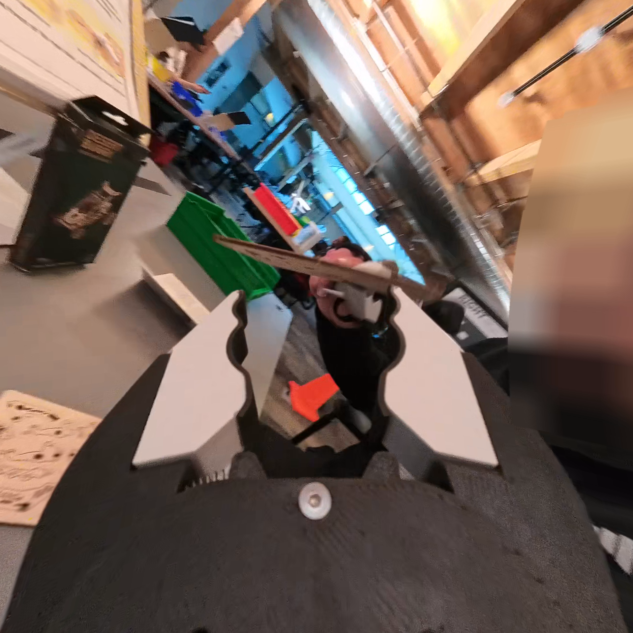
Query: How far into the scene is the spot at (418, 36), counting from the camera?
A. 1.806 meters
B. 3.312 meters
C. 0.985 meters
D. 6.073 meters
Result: B
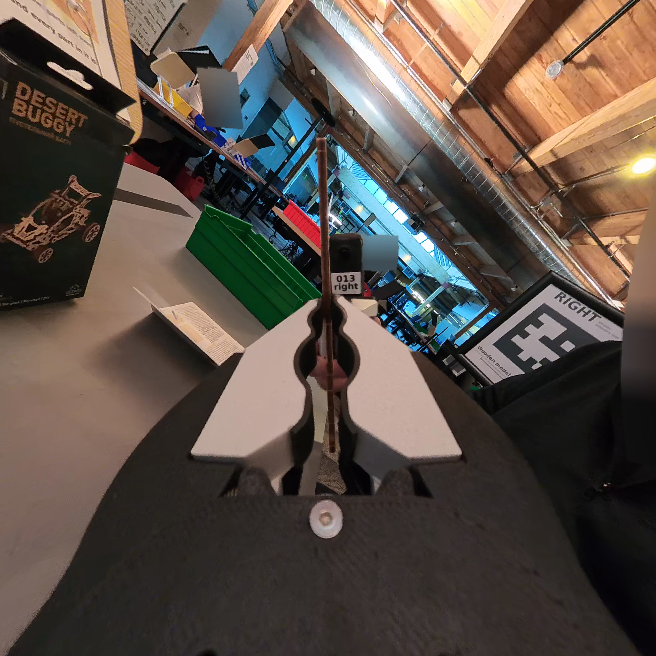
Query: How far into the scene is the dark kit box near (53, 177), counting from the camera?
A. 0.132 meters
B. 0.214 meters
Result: B
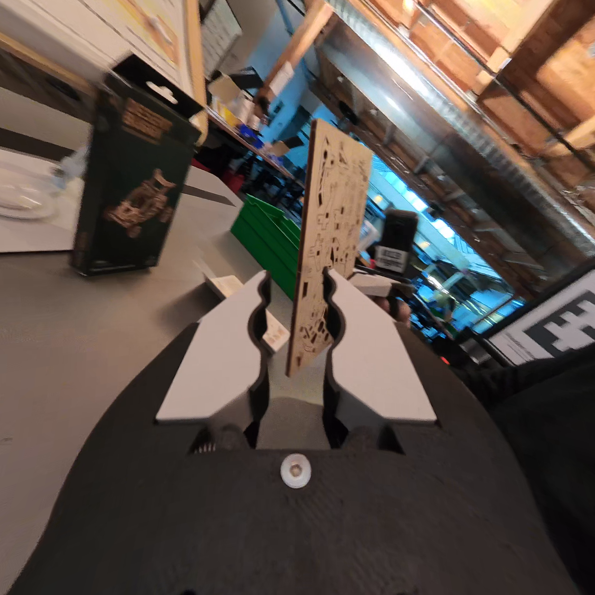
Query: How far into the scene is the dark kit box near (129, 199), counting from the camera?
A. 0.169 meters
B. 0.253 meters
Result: B
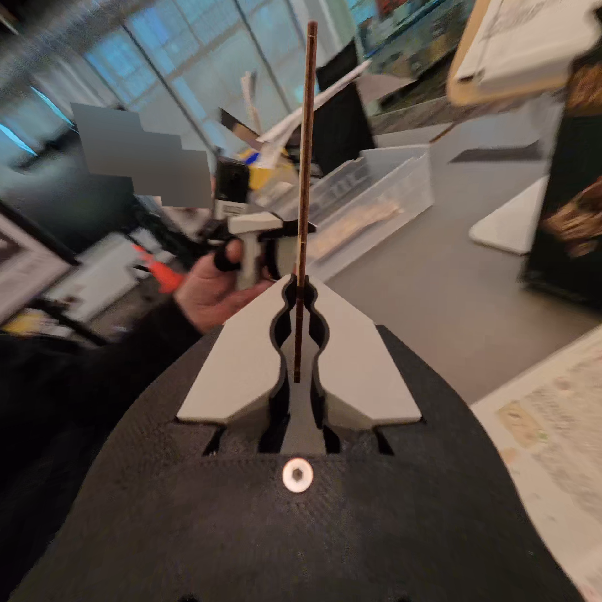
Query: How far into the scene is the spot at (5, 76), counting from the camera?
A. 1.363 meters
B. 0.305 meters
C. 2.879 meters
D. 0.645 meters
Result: C
